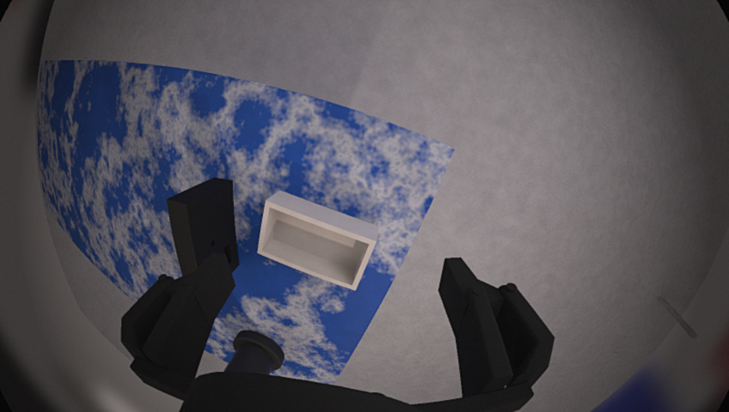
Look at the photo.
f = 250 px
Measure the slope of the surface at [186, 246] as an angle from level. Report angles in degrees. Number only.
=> 0
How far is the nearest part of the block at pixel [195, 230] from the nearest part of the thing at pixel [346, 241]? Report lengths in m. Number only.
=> 0.05
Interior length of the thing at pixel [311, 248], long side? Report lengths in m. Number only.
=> 0.10
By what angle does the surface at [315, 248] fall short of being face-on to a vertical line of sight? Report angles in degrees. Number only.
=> 0
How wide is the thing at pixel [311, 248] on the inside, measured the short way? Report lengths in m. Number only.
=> 0.05
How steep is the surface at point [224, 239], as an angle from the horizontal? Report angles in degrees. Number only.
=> 90
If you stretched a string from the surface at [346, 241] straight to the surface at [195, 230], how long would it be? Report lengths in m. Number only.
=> 0.15
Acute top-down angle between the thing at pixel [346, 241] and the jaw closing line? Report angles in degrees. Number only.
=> 19
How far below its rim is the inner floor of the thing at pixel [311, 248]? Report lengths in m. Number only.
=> 0.03
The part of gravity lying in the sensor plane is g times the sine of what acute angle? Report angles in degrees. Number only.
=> 21
